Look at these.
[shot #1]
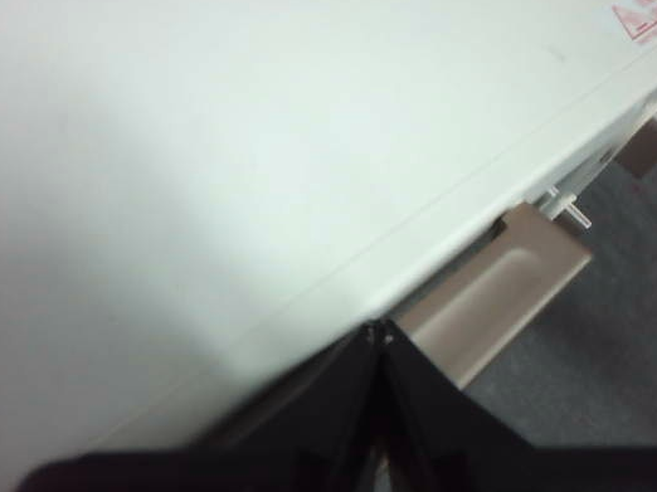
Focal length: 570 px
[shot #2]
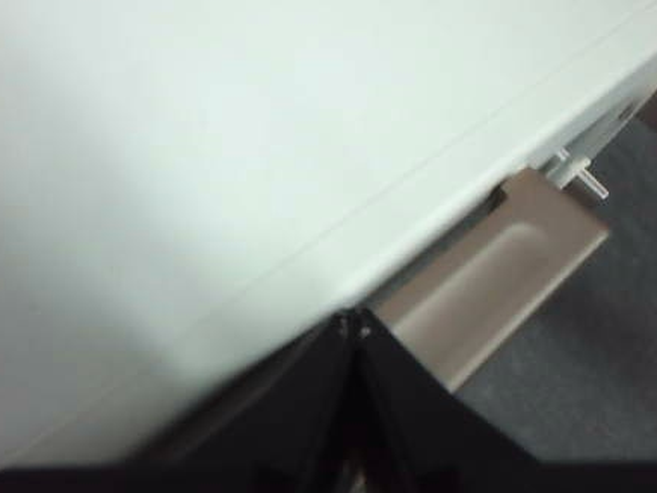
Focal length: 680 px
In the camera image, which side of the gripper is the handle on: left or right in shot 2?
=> Right.
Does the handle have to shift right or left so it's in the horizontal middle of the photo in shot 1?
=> Left.
